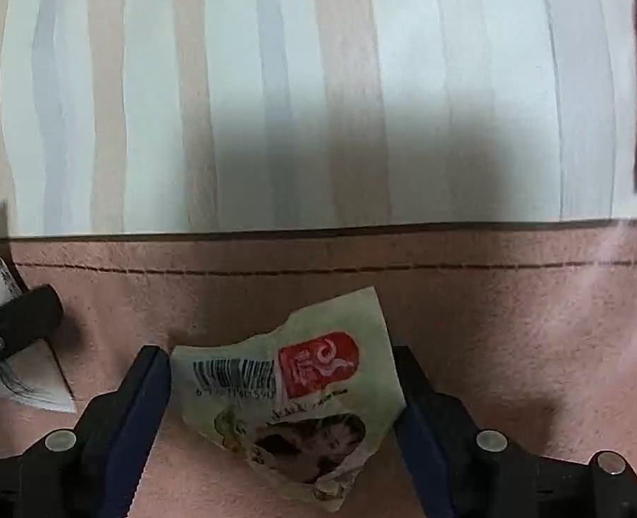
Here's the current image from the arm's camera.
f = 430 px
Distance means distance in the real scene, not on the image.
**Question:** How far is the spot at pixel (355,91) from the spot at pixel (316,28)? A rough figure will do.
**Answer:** 2 cm.

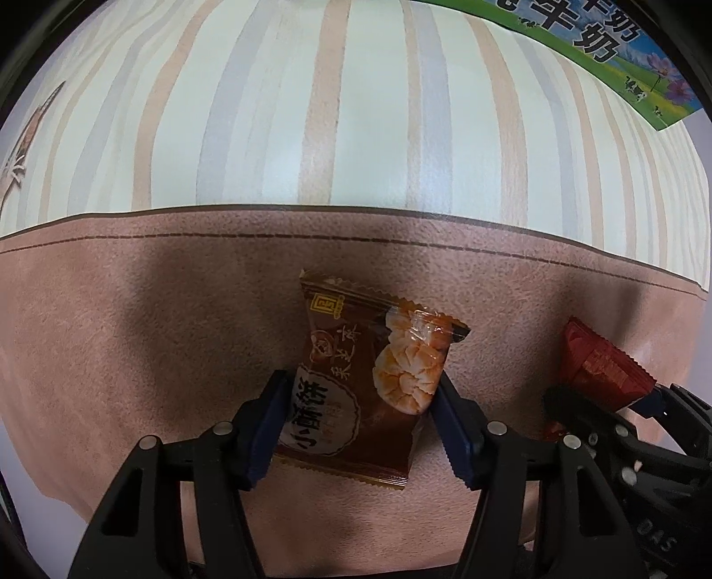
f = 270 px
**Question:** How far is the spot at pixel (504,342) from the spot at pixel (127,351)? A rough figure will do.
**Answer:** 19 cm.

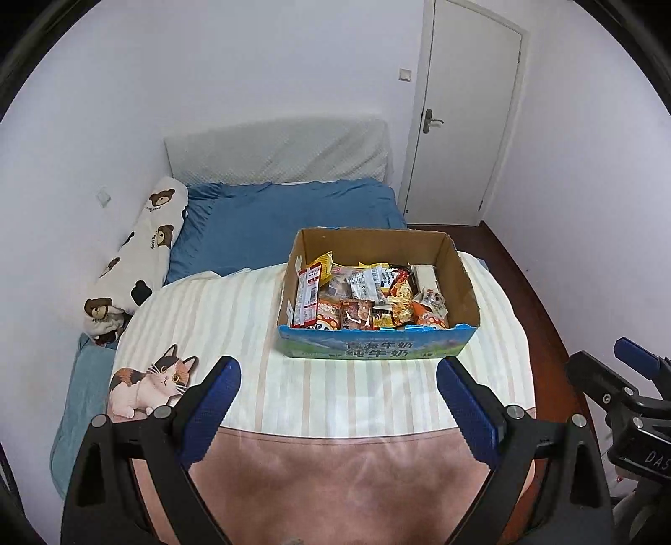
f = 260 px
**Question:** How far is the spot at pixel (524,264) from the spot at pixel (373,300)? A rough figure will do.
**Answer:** 192 cm.

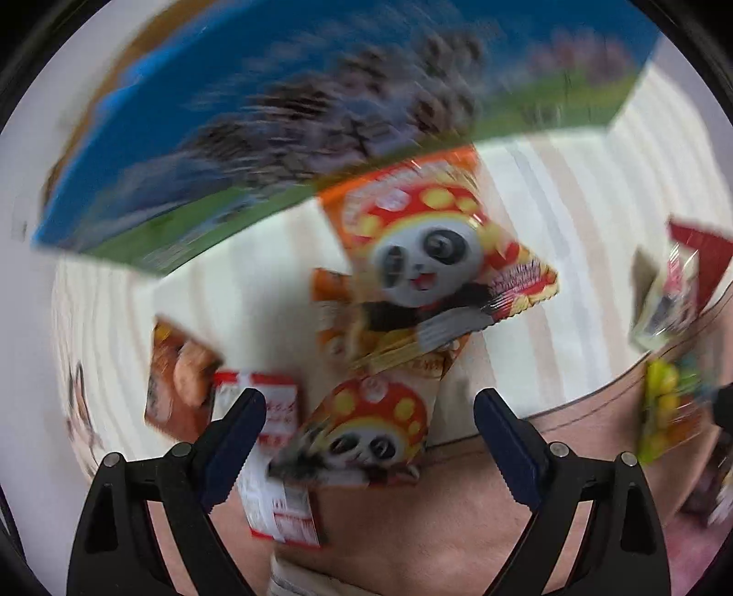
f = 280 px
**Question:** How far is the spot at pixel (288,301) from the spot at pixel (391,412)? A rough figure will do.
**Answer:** 8 cm.

